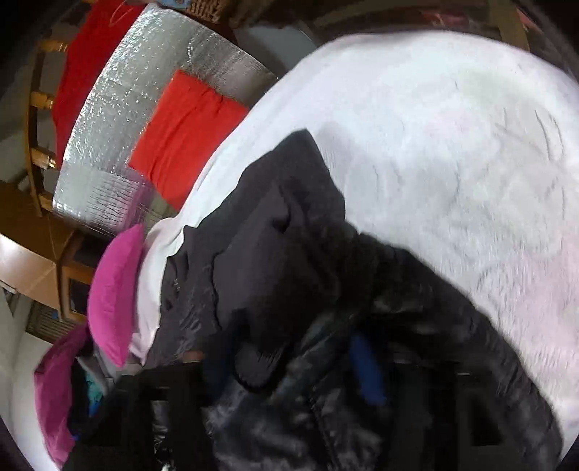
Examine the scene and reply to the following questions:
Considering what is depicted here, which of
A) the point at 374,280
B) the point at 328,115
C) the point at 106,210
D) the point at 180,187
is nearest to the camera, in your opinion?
the point at 374,280

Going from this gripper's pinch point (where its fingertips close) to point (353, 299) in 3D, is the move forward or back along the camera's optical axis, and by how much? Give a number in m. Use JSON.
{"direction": "back", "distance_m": 0.036}

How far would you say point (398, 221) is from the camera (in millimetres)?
131

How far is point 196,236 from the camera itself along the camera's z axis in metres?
0.30

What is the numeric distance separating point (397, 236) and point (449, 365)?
0.09 metres

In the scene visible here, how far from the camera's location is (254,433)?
11.7 cm

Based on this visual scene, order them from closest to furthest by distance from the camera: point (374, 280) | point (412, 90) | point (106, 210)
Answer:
point (374, 280) → point (412, 90) → point (106, 210)

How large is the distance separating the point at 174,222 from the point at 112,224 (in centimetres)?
54.0

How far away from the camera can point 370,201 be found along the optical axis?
15.0 centimetres

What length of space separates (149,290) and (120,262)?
0.354 feet

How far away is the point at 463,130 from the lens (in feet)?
0.34

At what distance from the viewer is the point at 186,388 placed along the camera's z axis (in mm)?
60

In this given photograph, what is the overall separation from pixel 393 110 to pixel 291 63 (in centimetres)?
80.0

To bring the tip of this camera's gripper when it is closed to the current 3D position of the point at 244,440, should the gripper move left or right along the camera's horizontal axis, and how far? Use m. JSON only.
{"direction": "left", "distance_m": 0.037}

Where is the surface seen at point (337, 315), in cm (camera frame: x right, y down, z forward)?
(2.0, 2.7, 9.5)

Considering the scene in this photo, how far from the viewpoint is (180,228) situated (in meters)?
0.51

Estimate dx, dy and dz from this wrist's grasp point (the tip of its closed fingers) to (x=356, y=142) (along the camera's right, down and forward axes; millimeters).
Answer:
(56, -136, 46)

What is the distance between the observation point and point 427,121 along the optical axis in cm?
12.8

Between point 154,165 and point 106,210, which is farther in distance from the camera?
point 106,210

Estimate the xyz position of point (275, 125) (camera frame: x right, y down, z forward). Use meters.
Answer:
(-0.026, -0.200, 0.304)

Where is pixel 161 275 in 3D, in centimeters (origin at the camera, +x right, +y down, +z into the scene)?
(-32.3, 5.3, 48.0)

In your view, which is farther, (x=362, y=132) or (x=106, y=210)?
(x=106, y=210)

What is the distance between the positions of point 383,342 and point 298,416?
2.83 inches

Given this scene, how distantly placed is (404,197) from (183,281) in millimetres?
295

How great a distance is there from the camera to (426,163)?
0.404 feet

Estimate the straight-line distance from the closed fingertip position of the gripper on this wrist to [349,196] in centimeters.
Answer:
9.8

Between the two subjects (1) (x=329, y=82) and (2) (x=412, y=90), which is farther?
(1) (x=329, y=82)
